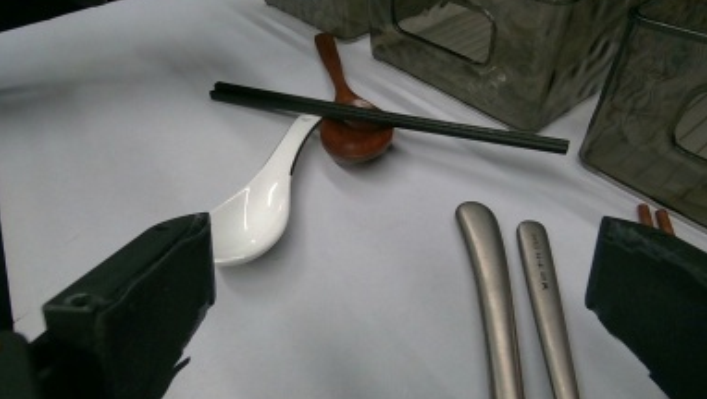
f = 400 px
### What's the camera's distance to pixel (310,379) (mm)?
148 mm

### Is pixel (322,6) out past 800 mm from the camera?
no

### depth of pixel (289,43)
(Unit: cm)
34.7 cm

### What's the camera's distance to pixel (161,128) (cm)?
27.8 cm

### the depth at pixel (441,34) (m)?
0.319 m

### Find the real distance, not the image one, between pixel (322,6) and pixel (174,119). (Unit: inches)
6.0 in

